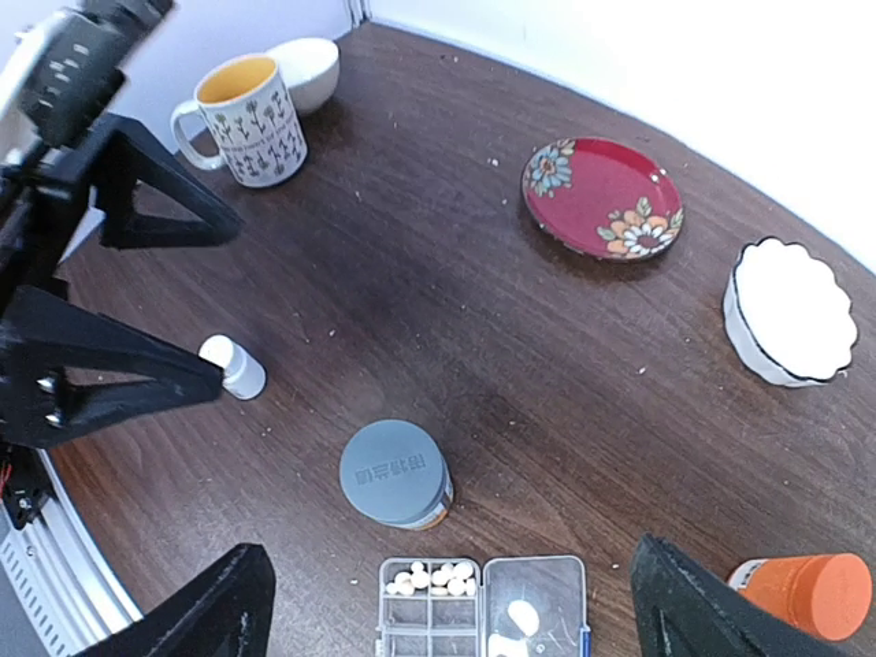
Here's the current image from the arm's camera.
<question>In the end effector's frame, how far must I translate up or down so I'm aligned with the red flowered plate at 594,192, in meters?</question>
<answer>up by 0.035</answer>
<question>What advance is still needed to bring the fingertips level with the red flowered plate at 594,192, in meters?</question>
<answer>0.375</answer>
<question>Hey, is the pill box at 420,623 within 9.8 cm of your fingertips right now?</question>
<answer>nope</answer>
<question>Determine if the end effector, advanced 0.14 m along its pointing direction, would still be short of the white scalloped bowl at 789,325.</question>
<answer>yep</answer>
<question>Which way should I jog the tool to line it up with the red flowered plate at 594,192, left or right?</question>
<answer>right</answer>
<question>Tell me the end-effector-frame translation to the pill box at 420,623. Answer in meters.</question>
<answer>left by 0.018, down by 0.199 and forward by 0.100</answer>
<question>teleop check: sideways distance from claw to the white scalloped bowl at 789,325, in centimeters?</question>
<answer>right by 31.1</answer>
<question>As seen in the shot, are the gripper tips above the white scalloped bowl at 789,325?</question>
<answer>nope</answer>
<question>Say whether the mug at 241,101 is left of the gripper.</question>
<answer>yep</answer>
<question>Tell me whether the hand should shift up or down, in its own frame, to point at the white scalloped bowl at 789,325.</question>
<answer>down</answer>
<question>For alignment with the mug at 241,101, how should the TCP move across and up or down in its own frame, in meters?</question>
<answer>left by 0.184 and up by 0.127</answer>
